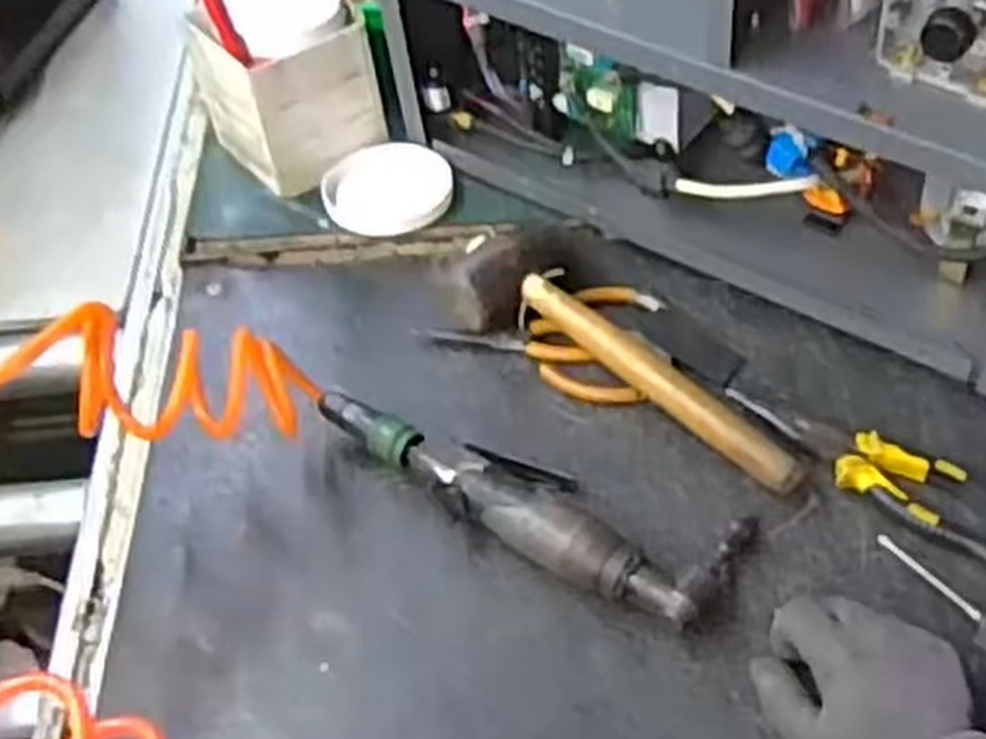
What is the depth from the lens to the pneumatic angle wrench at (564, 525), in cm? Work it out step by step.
Edges: (318, 405), (757, 536)
Physical span across the view ≈ 29.1 cm
Span in the image = √((757 − 318)² + (536 − 405)²) = 458 px
Focal length ≈ 1100 px
Distance = focal length × physical span ÷ span in the image = 1100 × 29.1 ÷ 458 = 69.9 cm
